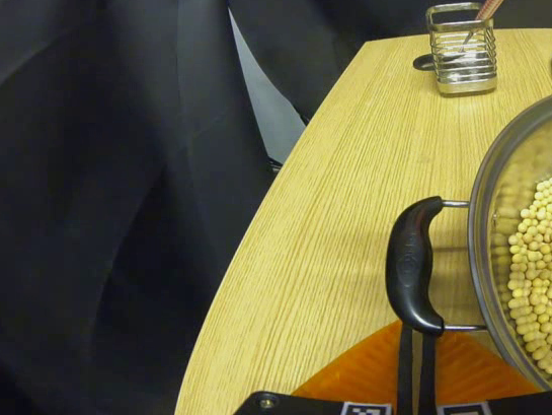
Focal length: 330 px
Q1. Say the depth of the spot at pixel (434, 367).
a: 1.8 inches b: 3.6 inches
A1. b

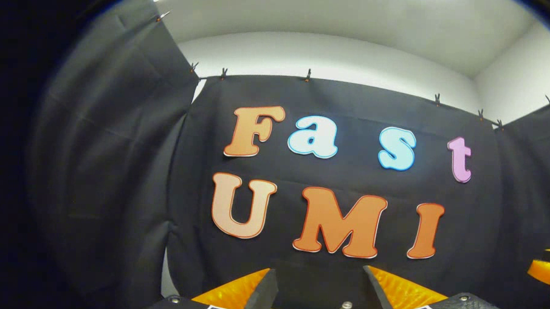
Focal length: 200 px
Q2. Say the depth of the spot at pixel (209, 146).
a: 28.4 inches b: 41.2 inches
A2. b

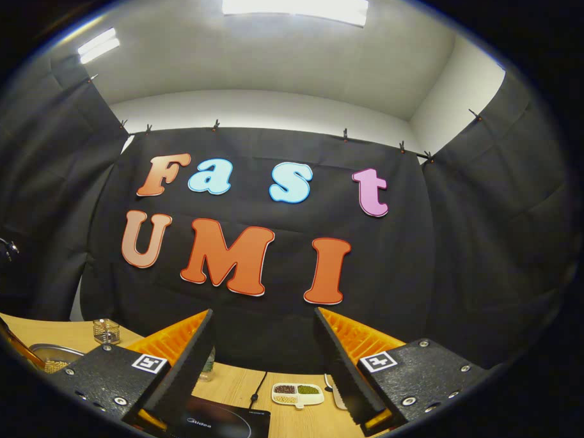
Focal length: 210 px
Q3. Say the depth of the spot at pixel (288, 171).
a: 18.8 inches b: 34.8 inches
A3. b

